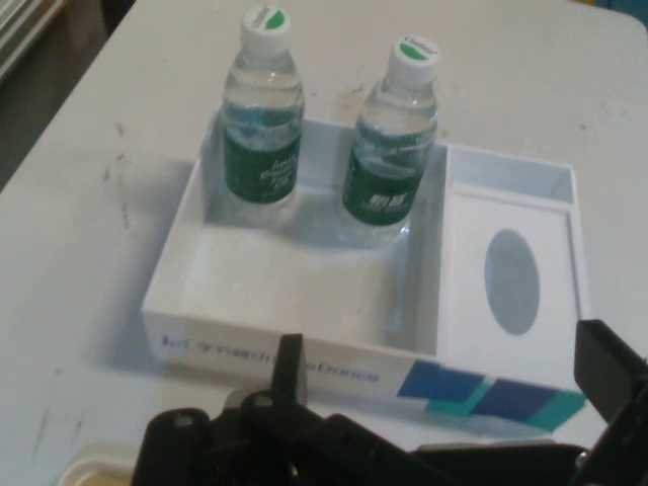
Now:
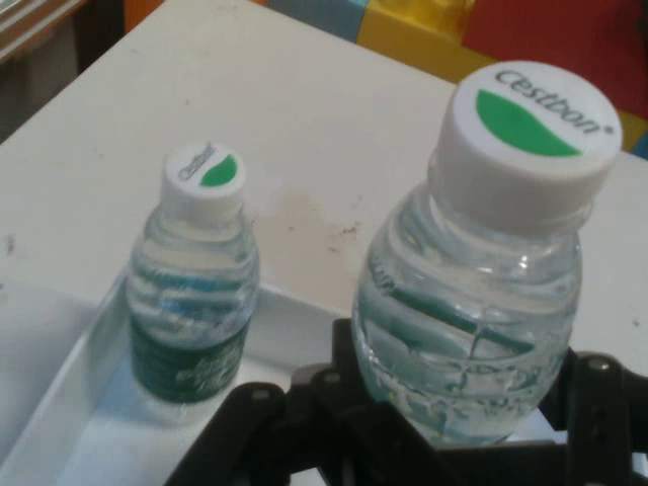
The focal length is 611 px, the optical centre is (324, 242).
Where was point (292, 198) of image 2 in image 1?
[311, 76]
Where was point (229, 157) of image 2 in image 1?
[278, 11]
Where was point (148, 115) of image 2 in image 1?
[190, 29]
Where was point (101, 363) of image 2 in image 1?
[208, 183]
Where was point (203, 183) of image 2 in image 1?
[266, 27]
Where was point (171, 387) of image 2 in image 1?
[257, 187]
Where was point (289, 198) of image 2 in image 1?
[308, 76]
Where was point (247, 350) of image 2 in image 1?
[299, 176]
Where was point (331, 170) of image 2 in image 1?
[337, 51]
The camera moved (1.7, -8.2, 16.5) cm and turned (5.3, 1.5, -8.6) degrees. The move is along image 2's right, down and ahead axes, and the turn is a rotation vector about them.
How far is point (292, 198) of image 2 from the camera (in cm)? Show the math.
In image 1: (311, 76)
Lens distortion: small
Without the rotation = (311, 76) rotated by (-5.3, -1.5, 8.6) degrees = (316, 134)
Shift in y = 134 − 198 = -64 px
Pixels from centre = 134 − 242 = -108 px
Depth = (focal length × move down − pixels from centre × move ahead) / shift = (611 × (-8.2) − (-108) × 16.5) / (-64) = (-5010.2 − (-1782)) / (-64) = -3228.2 / (-64) = 50.4 cm
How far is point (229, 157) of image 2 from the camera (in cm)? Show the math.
In image 1: (278, 11)
Lens distortion: small
Without the rotation = (278, 11) rotated by (-5.3, -1.5, 8.6) degrees = (294, 68)
Shift in y = 68 − 157 = -89 px
Pixels from centre = 68 − 242 = -174 px
Depth = (focal length × move down − pixels from centre × move ahead) / shift = (611 × (-8.2) − (-174) × 16.5) / (-89) = (-5010.2 − (-2871)) / (-89) = -2139.2 / (-89) = 24.0 cm
